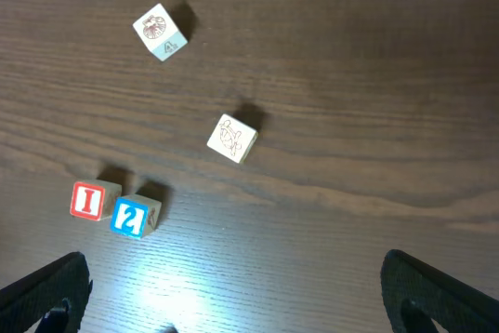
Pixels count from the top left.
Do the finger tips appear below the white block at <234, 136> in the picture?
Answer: yes
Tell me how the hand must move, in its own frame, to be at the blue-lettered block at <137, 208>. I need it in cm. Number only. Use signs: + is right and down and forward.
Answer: [-7.9, 6.8, 14.3]
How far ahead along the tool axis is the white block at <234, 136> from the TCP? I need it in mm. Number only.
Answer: 156
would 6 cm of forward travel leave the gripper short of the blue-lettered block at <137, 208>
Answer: yes
